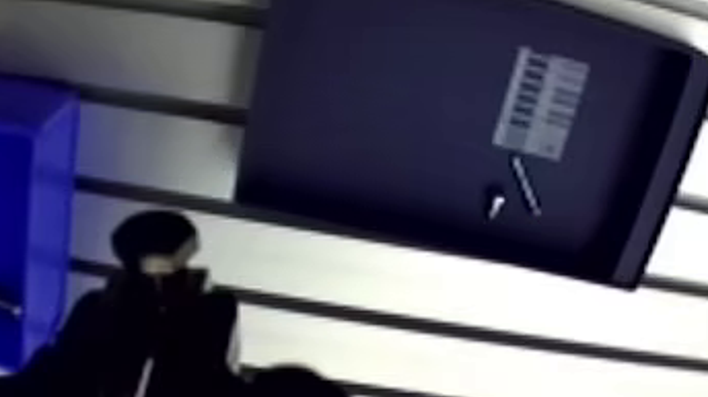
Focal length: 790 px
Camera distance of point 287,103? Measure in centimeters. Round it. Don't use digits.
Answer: Thirty-seven centimetres
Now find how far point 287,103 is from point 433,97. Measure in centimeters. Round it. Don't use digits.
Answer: Seven centimetres
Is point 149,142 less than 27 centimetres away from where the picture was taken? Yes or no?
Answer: No
